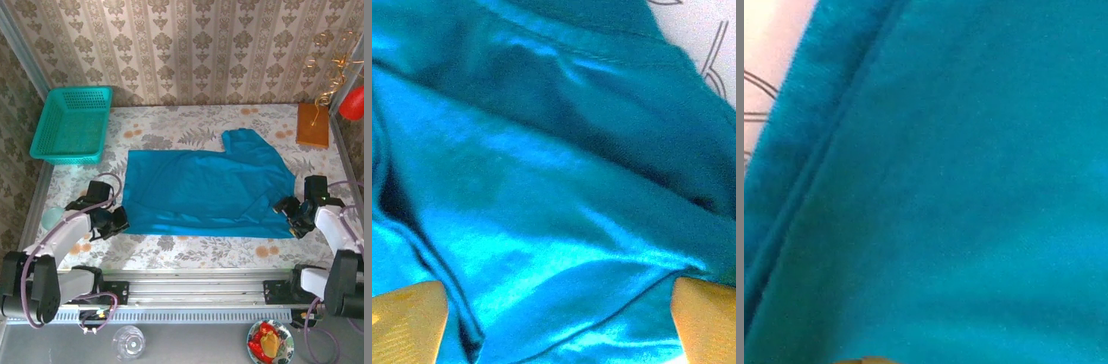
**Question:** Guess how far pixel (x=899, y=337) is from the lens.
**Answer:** approximately 11.1 centimetres

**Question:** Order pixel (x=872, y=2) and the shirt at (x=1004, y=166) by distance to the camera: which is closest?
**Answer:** pixel (x=872, y=2)

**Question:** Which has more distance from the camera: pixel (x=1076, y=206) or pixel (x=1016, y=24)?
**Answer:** pixel (x=1076, y=206)

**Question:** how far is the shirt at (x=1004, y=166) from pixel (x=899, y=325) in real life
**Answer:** approximately 4.5 centimetres

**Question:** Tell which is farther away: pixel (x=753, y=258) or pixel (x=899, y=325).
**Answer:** pixel (x=899, y=325)

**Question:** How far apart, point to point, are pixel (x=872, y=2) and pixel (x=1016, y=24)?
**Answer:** approximately 3.2 centimetres

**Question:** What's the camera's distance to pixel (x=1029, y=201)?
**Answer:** approximately 11.7 centimetres

